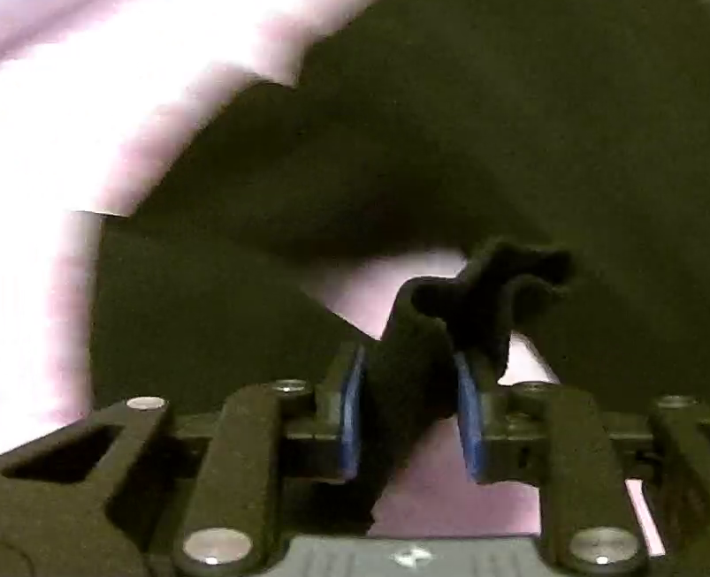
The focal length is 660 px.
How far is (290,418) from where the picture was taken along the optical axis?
0.361ft

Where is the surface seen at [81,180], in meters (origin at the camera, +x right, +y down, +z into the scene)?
(-0.171, -0.063, 0.387)

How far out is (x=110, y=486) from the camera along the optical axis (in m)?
0.077

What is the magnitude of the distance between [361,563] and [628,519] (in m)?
0.030

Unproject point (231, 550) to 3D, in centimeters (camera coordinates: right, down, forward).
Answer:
(-1.4, 2.8, 6.7)

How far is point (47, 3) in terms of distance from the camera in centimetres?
50.2

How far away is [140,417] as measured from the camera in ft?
0.322

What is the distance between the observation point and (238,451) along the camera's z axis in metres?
0.090

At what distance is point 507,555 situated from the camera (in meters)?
0.065

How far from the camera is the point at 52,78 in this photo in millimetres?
466

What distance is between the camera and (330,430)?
108mm

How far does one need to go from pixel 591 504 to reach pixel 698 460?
1.9cm

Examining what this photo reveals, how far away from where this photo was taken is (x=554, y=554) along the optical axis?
0.065m

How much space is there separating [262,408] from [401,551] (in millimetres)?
43

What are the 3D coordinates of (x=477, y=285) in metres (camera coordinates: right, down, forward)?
(0.027, 0.000, 0.146)

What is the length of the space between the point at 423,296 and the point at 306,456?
0.174 feet
